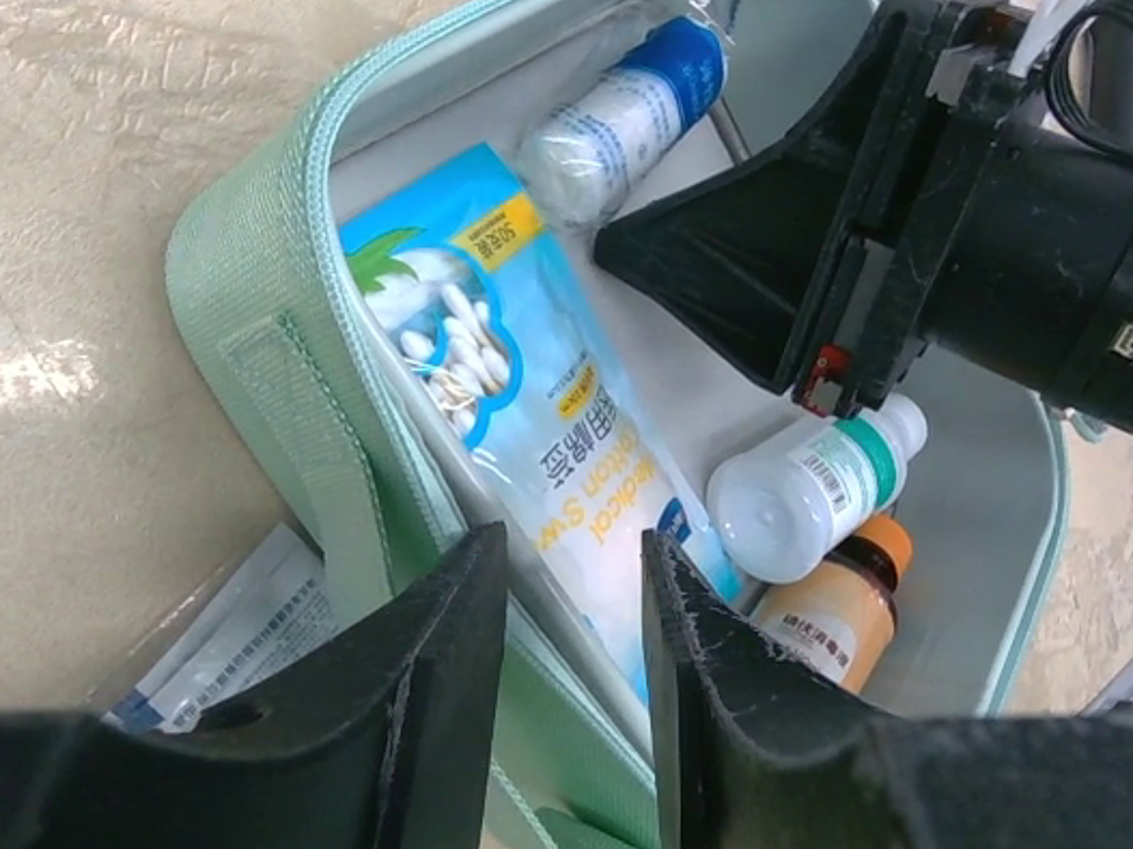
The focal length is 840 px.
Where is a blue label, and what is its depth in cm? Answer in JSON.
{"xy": [681, 52], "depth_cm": 26.7}
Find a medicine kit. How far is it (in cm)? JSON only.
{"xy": [380, 365], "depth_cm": 13.9}
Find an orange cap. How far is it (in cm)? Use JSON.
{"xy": [884, 529], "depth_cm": 31.3}
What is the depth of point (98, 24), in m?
0.19
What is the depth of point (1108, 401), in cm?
18.4
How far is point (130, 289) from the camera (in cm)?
19.0
